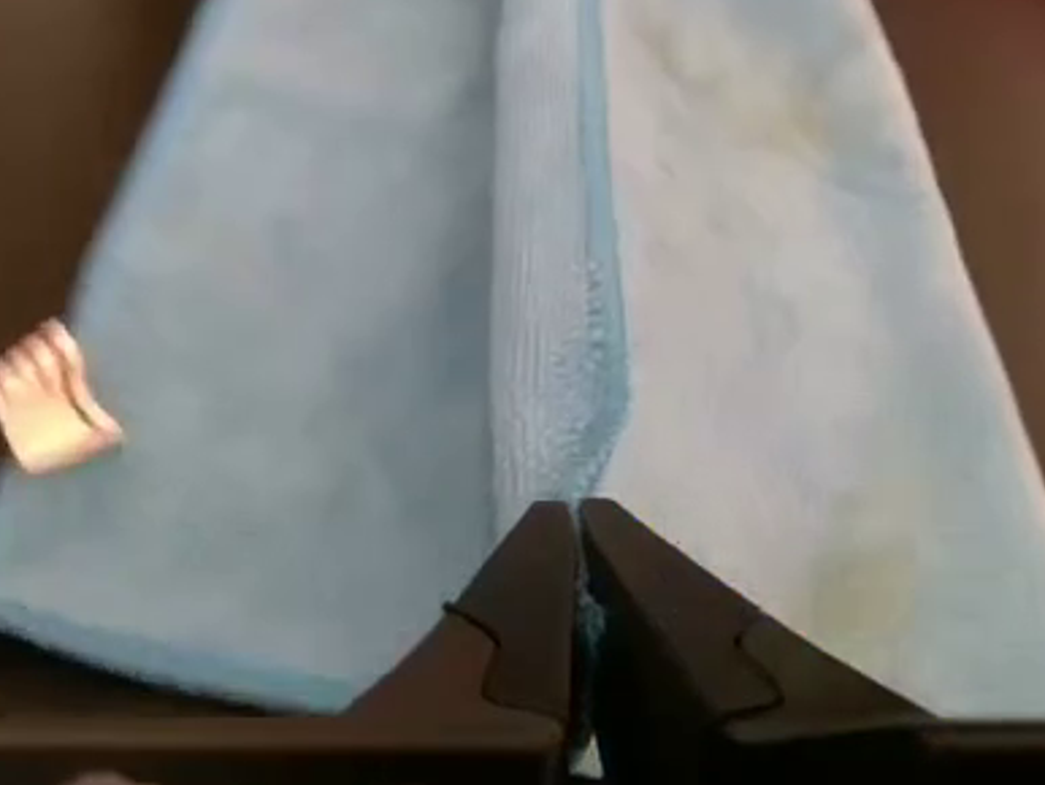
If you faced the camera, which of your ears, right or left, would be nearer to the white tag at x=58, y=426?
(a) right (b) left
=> (a) right
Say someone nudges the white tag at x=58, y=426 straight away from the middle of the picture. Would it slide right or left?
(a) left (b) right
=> (a) left
